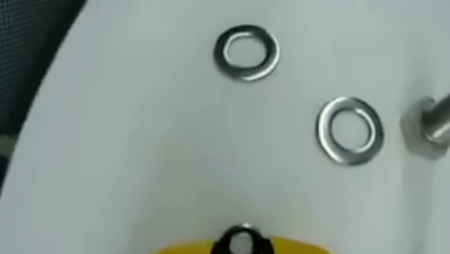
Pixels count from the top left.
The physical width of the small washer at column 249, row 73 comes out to 3.6 centimetres.
